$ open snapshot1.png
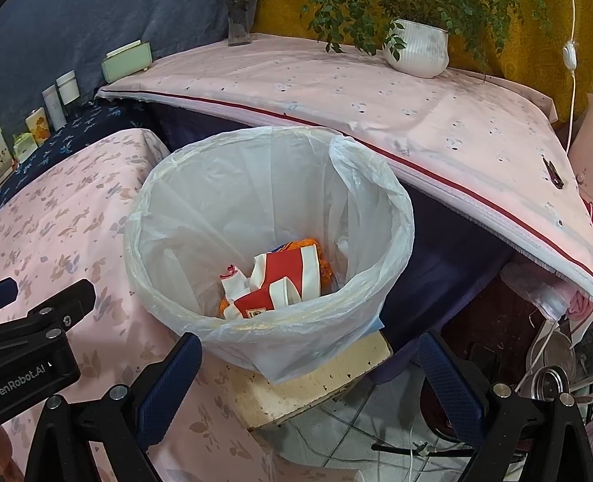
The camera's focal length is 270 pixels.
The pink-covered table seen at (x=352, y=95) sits 34.4 cm from the camera.
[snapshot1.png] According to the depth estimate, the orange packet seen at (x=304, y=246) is 38.1 cm from the camera.
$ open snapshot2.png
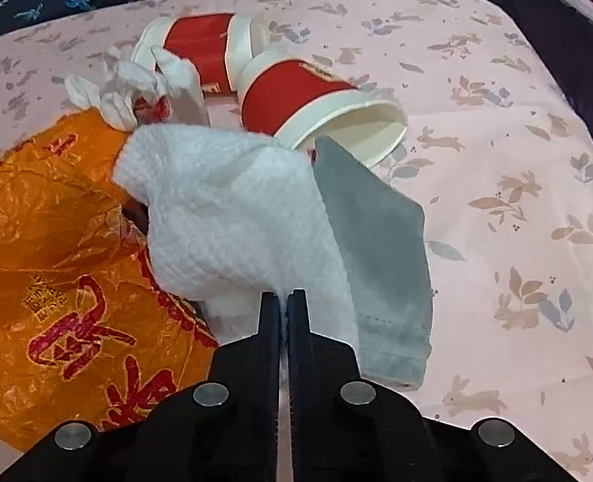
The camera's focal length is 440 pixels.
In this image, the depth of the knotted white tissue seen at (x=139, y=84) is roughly 18.2 cm.
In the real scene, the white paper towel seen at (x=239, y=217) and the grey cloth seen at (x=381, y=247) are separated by 7.4 cm, point to point.
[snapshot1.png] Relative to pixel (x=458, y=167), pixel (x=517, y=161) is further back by 3.3 cm.
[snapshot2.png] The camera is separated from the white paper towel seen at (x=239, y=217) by 13.2 cm.
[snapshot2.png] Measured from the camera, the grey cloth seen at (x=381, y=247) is 18.3 cm away.
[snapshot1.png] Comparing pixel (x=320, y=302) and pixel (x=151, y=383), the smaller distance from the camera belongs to pixel (x=151, y=383).
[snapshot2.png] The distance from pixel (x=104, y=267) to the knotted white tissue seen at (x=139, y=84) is 9.0 cm.
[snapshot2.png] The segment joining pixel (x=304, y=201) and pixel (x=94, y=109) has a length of 14.3 cm.
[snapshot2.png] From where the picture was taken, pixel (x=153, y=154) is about 15.4 cm away.
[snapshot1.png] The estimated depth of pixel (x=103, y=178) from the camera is 28.3 cm.
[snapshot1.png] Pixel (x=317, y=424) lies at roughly 69.4 cm from the camera.
